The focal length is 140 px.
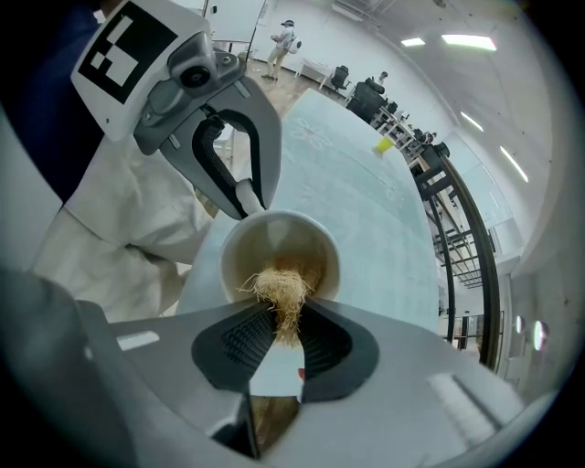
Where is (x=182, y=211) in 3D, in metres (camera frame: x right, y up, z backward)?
(-0.184, 0.035, -0.203)

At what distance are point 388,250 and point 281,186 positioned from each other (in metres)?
0.304

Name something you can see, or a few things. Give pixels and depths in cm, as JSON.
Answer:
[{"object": "straw-like scrubber", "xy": [277, 287], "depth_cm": 9.6}]

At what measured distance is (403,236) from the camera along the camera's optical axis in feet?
1.186

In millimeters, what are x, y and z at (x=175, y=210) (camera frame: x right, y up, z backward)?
(-187, 35, -190)

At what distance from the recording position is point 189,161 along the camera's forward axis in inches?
3.24

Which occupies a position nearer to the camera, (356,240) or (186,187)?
(186,187)

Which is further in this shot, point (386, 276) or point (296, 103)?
point (296, 103)

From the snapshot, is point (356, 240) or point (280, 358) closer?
point (280, 358)

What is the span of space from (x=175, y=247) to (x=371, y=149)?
772 mm

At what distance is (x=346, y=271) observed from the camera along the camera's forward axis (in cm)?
23.9

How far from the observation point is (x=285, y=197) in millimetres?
247

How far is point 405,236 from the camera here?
366 mm

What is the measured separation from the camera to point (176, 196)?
0.184m

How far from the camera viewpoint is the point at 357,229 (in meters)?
0.288

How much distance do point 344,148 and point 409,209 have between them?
1.191ft

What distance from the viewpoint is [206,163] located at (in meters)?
0.092

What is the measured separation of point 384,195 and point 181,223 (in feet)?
1.800
